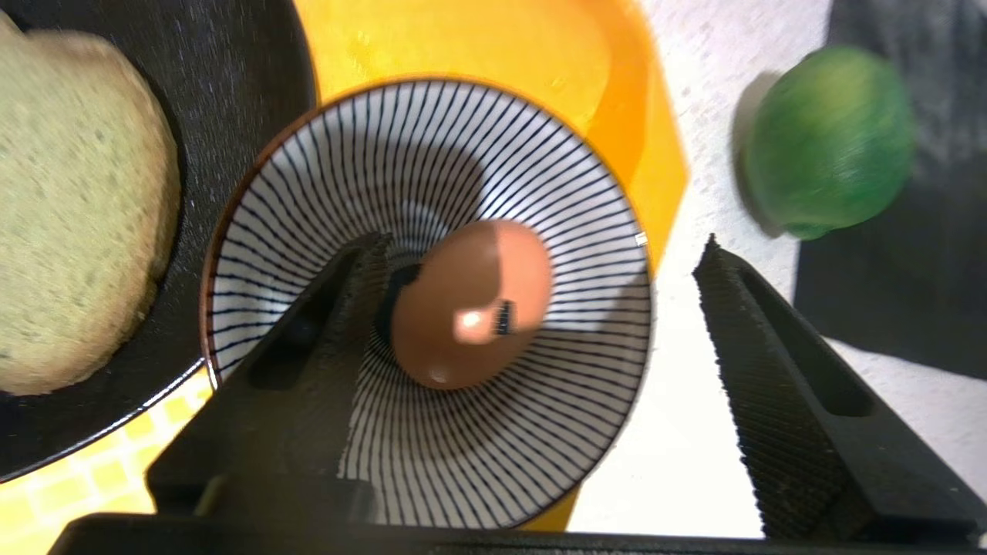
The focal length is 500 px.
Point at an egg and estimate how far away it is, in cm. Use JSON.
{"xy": [470, 304], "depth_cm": 13.6}
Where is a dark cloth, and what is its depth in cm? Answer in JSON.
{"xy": [887, 294], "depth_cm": 28.2}
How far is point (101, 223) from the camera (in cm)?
11.9
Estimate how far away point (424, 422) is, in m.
0.147
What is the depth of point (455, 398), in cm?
15.5
